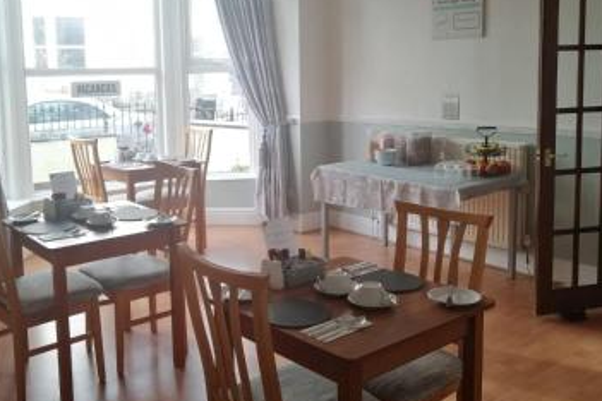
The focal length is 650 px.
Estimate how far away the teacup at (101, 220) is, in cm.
309.9
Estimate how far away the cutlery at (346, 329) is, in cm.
185.2
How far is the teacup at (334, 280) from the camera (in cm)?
212.1
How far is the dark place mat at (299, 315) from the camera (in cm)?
195.3
